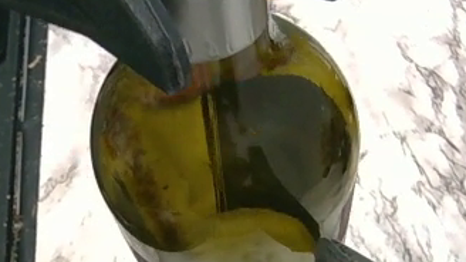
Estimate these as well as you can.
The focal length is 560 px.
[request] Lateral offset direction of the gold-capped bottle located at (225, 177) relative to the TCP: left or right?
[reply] right
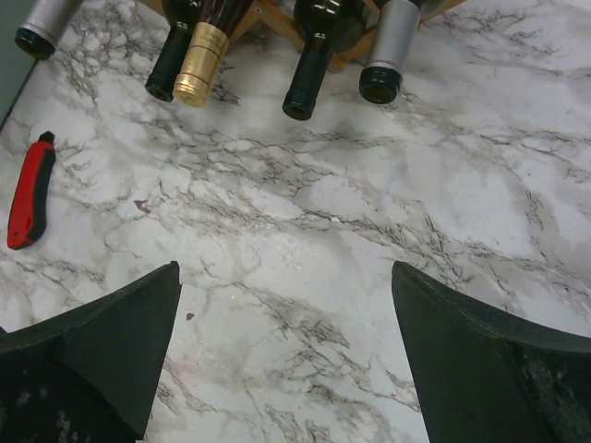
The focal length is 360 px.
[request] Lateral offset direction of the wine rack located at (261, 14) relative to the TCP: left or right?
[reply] left
